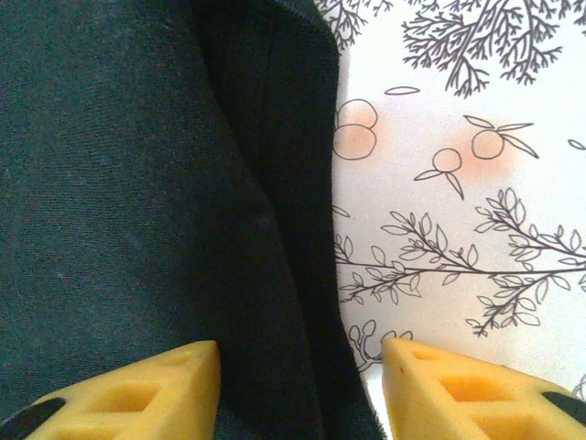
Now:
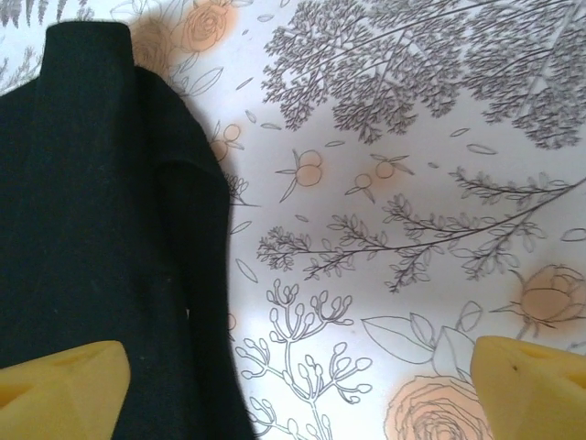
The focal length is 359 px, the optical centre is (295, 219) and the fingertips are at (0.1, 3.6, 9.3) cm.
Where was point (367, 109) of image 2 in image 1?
[467, 30]
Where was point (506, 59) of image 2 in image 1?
out of view
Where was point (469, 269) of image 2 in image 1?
out of view
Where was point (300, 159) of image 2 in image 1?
[341, 112]
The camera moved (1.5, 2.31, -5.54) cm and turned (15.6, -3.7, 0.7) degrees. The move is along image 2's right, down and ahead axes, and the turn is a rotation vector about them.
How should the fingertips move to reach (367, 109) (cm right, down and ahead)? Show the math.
Same point in image 1: (467, 30)
Lens distortion: small
With the camera's turn undone = (467, 30) rotated by (-15.6, 3.7, -0.7) degrees = (476, 136)
Disparity in x = 476 - 367 = 109 px
Pixels from centre = 476 - 295 = 181 px
Depth = (focal length * move right - pixels from centre * move ahead) / disparity = (359 * 1.5 - 181 * (-5.54)) / 109 = (538.5 - (-1002.74)) / 109 = 1541.24 / 109 = 14.1 cm
Right of the camera = (x - centre x) * depth / focal length = (367 - 295) * 14.1 / 359 = 2.8 cm
Down from the camera = (y - centre y) * depth / focal length = (109 - 219) * 14.1 / 359 = -4.3 cm
From the fingertips = (right, down, depth) - fingertips = (2.8, -4.3, 14.1) - (0.1, 3.6, 9.3) = (2.7, -7.9, 4.8) cm
Between the fingers? no
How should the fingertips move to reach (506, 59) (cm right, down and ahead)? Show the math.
Same point in image 1: out of view, so can't triangulate
Depth ~ 12.3 cm
Right of the camera = (x - centre x) * depth / focal length = (506 - 295) * 12.3 / 359 = 7.2 cm
Down from the camera = (y - centre y) * depth / focal length = (59 - 219) * 12.3 / 359 = -5.5 cm
From the fingertips = (right, down, depth) - fingertips = (7.2, -5.5, 12.3) - (0.1, 3.6, 9.3) = (7.1, -9.1, 3.0) cm
Between the fingers? no
